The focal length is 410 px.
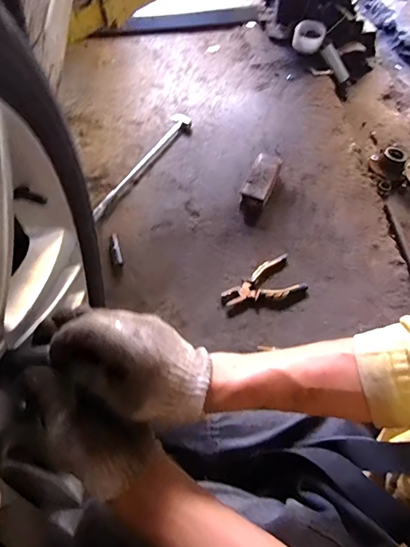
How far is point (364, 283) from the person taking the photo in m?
0.971

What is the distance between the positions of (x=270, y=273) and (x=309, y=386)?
2.051 feet

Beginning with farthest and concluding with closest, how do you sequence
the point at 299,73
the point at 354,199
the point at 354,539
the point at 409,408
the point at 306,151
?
1. the point at 299,73
2. the point at 306,151
3. the point at 354,199
4. the point at 354,539
5. the point at 409,408

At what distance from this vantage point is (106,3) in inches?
32.15

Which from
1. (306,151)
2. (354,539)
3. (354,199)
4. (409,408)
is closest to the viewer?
(409,408)

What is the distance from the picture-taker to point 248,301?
3.120 feet

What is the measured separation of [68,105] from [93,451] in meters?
1.260

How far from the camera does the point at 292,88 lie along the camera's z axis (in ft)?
4.421

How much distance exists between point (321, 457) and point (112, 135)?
108.7cm

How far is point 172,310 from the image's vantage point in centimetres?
95.2

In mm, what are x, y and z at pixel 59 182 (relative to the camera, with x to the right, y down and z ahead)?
(-150, -95, 416)

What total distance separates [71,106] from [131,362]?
1.239 metres

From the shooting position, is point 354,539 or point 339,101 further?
point 339,101

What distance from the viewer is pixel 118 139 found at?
1.237 meters

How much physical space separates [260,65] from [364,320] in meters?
1.001

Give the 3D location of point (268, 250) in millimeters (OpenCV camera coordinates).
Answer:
(163, -60, 1030)

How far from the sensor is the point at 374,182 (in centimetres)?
117.8

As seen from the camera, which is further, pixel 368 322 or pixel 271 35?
pixel 271 35

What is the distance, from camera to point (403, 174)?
1.194m

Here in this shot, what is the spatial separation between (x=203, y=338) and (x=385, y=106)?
1112 millimetres

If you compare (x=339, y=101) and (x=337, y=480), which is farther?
(x=339, y=101)

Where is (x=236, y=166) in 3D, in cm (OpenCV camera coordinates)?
(9.5, -32.5, 120.8)

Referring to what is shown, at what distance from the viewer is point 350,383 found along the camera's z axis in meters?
0.362
